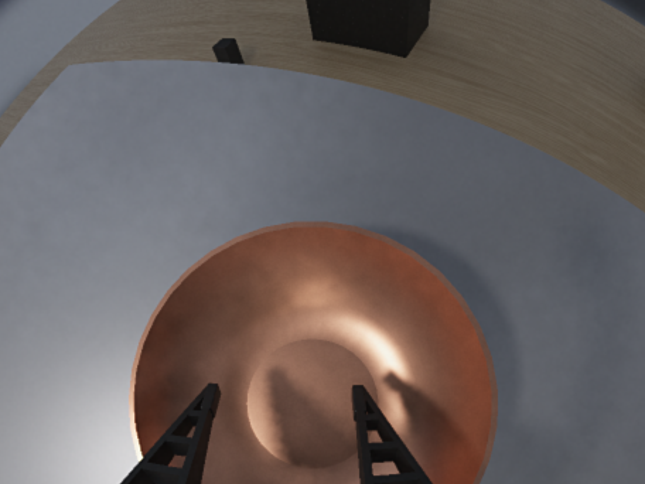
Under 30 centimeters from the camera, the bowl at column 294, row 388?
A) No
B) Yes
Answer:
B
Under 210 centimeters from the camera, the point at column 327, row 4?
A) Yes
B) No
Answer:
A
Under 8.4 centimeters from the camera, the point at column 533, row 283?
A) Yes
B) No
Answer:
B
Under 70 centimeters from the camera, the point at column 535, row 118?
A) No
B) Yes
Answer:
A
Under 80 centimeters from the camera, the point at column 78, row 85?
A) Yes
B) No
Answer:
A
